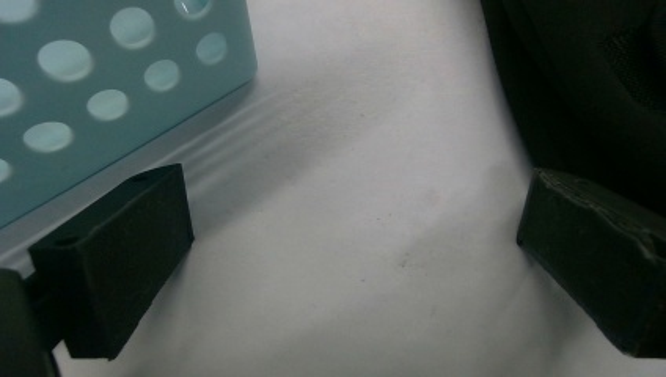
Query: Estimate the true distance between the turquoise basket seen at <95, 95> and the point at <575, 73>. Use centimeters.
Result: 12.7cm
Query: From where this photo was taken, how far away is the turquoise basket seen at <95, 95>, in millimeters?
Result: 82mm
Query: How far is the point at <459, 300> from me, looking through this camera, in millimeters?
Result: 90mm
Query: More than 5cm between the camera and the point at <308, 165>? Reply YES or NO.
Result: YES
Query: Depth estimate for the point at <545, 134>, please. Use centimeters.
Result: 9.7cm
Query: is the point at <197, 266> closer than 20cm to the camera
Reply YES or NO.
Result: YES
